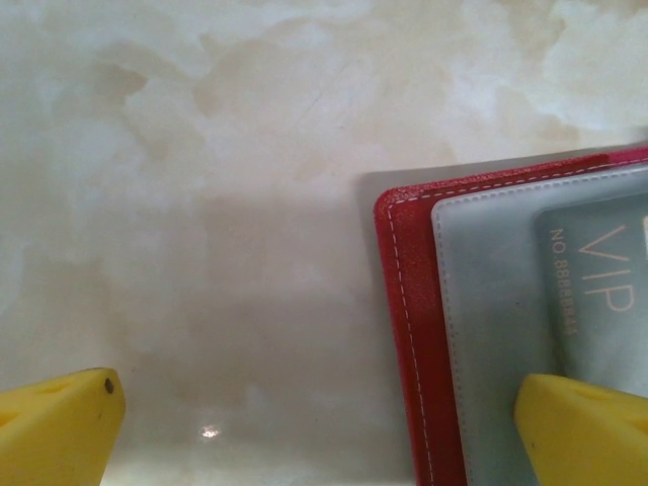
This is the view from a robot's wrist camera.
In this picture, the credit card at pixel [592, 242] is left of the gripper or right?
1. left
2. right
2
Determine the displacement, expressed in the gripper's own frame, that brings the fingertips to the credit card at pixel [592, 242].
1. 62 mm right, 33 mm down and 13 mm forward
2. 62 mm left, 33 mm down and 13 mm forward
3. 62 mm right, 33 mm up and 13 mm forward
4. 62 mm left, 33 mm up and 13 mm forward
3
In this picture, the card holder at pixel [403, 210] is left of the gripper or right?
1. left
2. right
2
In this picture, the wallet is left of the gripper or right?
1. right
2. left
1
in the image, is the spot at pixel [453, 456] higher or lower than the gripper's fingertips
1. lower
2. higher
1
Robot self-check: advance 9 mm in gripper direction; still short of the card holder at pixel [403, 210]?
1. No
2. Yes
2
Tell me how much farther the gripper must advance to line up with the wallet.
12 mm
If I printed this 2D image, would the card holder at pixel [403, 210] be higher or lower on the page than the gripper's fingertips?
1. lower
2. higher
2
